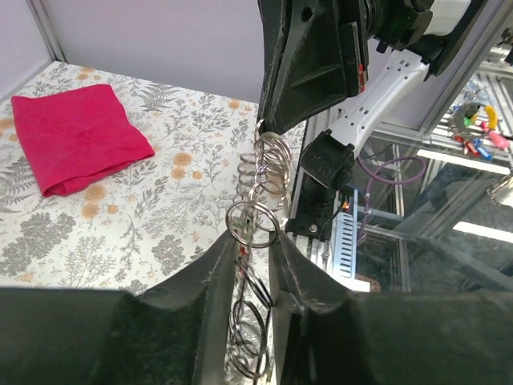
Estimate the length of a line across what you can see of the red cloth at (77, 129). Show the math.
True size ≈ 21.8 cm
Endpoints: (25, 152), (124, 109)
Size in the image = sqrt((124 - 25)^2 + (152 - 109)^2) = 108 px
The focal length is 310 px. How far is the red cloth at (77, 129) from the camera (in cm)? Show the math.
Distance from the camera = focal length * true size / size in the image = 310 * 21.8 / 108 = 62.6 cm
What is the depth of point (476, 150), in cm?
77.3
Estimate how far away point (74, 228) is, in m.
0.540
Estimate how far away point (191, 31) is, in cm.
74.7
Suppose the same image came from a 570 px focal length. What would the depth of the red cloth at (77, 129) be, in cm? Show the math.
Distance from the camera = focal length * true size / size in the image = 570 * 21.8 / 108 = 115.1 cm
